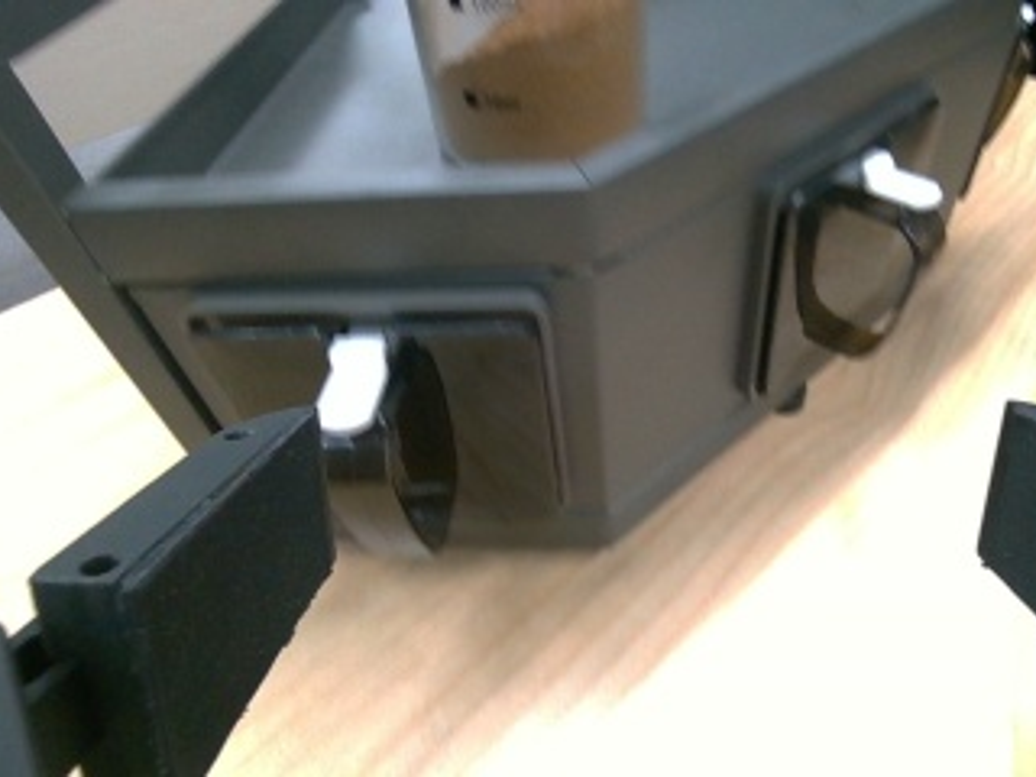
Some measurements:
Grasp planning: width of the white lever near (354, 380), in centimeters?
Roughly 1.0 cm
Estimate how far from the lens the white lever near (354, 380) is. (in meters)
Roughly 0.119 m
